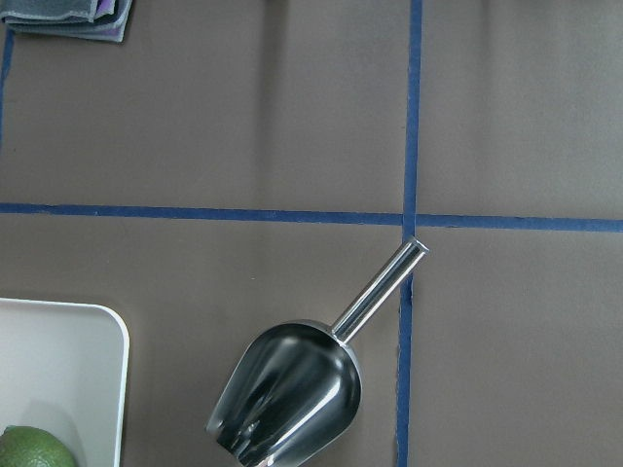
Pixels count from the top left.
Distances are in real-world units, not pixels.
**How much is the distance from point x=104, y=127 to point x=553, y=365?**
44.9 cm

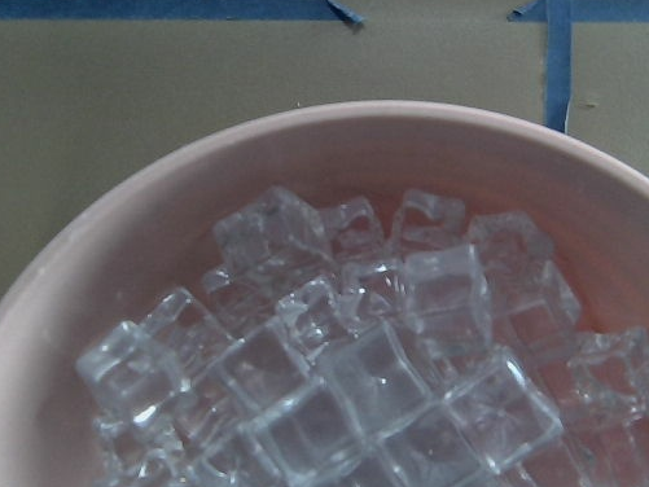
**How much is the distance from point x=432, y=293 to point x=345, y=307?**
2.5 cm

